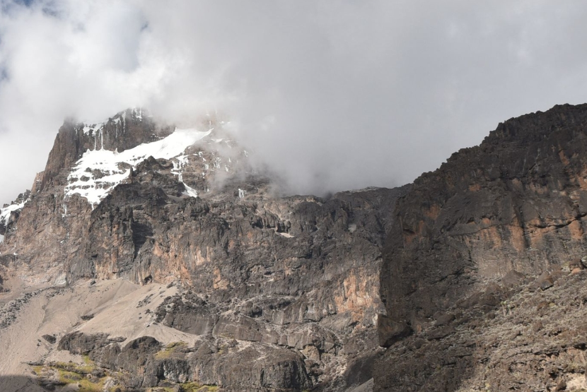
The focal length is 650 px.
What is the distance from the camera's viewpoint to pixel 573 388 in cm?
7889

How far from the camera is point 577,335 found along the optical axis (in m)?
83.8

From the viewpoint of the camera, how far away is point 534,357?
284ft

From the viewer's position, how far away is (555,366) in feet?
272

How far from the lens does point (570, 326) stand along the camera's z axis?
88.5 metres

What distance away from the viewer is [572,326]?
3457 inches
